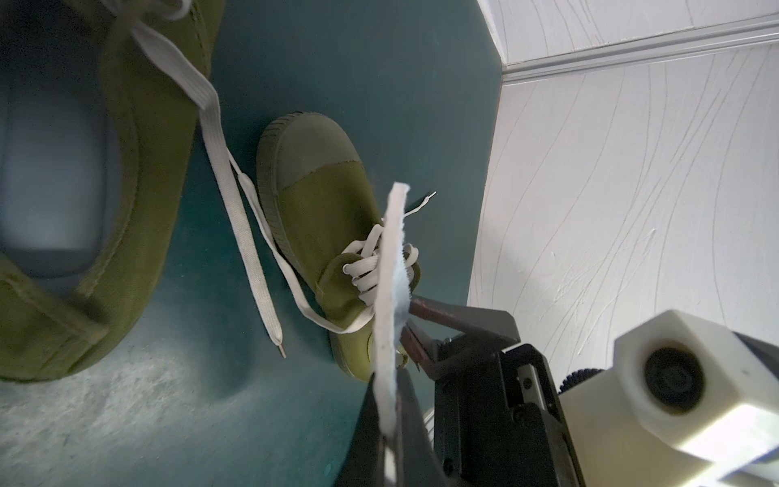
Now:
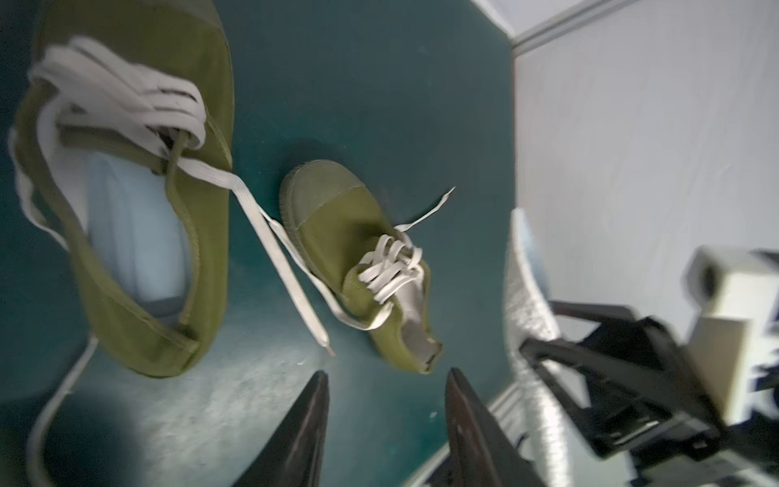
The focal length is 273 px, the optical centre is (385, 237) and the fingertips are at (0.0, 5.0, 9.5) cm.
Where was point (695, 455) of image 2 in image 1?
out of view
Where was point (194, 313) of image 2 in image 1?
[106, 281]
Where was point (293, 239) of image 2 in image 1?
[266, 205]
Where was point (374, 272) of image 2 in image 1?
[365, 266]
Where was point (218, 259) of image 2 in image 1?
[164, 205]
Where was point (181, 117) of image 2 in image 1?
out of view
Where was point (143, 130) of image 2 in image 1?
out of view
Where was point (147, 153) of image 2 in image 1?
out of view
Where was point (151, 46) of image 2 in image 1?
out of view
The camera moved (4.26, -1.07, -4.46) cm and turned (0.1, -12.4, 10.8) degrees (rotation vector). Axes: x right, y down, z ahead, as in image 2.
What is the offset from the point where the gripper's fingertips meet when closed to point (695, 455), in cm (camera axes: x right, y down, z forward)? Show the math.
Match in image 1: out of view, so can't triangulate
Estimated depth ≈ 15.2 cm
Right of the camera ≈ 17.3 cm
Down from the camera ≈ 11.4 cm
From the fingertips = (right, down, depth) − fingertips = (17.3, 11.4, 15.2) − (0.0, 5.0, 9.5) = (17.3, 6.4, 5.7) cm
Is that point where the fingertips would close? no
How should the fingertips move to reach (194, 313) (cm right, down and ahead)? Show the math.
Match in image 1: (106, 281)
Lens distortion: small
Corrected for the turn = (106, 281) rotated by (-0.1, 12.4, -10.8) degrees = (216, 313)
Disparity in x = 216 − 194 = 22 px
Pixels from centre = 216 − 385 = -169 px
Depth = (focal length × move right − pixels from centre × move ahead) ÷ disparity = (273 × 4.26 − (-169) × (-4.46)) ÷ 22 = (1162.98 − 753.74) ÷ 22 = 409.24 ÷ 22 = 18.6 cm
Right of the camera ≈ -13.1 cm
Down from the camera ≈ 4.9 cm
From the fingertips = (right, down, depth) − fingertips = (-13.1, 4.9, 18.6) − (0.0, 5.0, 9.5) = (-13.1, -0.1, 9.1) cm
Is that point where the fingertips would close? no
